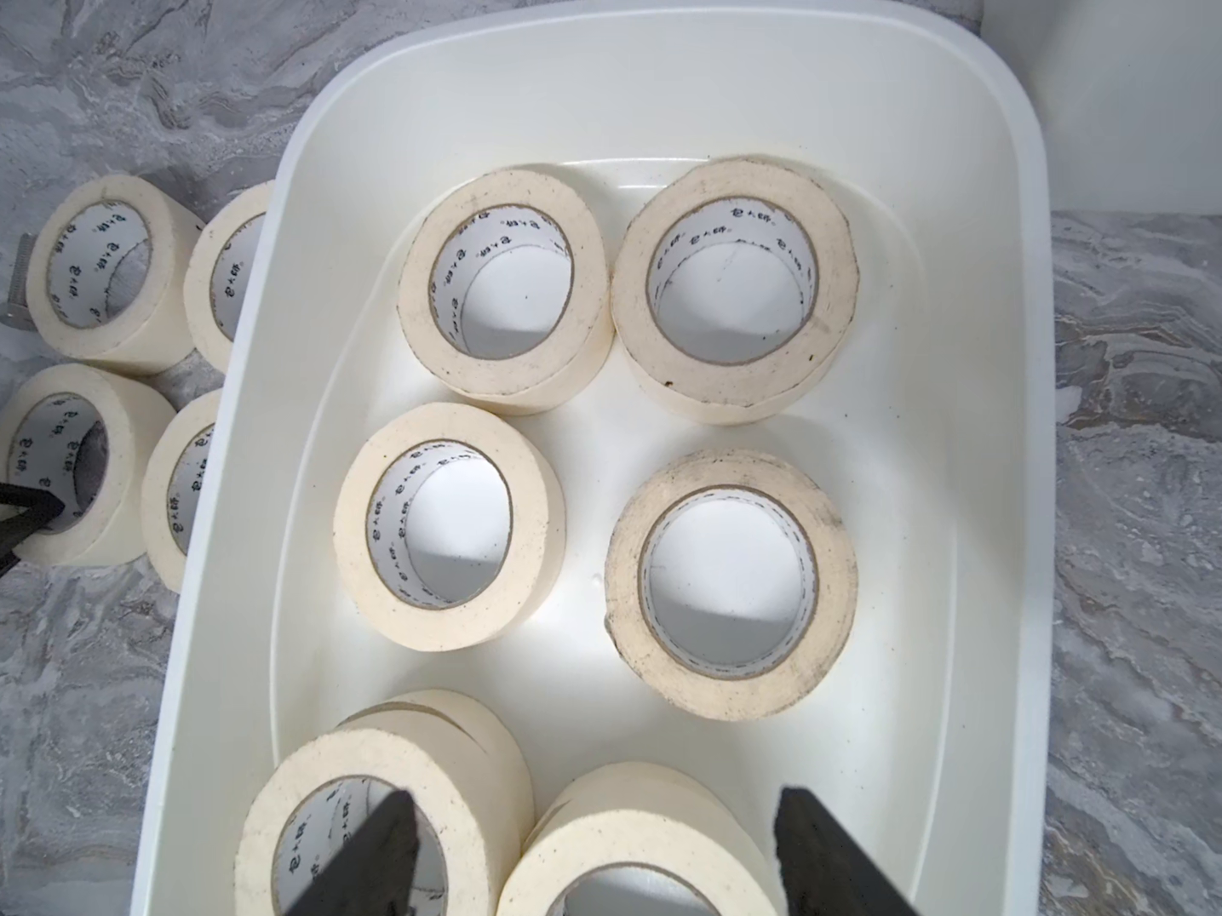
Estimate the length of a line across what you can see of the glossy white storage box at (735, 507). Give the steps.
True size ≈ 34.1 cm
Edges: (199, 513), (1053, 505)
Size in the image = √((1053 − 199)² + (513 − 505)²) = 854 px
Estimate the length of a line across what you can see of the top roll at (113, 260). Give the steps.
True size ≈ 12.1 cm
Edges: (105, 367), (121, 175)
Size in the image = √((121 − 105)² + (367 − 175)²) = 193 px
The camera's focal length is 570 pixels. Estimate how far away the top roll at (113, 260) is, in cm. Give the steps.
Distance = focal length × true size / size in the image = 570 × 12.1 / 193 = 35.7 cm
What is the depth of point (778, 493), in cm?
25.9
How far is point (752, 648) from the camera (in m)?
0.286
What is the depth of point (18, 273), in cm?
41.0
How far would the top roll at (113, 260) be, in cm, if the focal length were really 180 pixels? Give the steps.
Distance = focal length × true size / size in the image = 180 × 12.1 / 193 = 11.3 cm
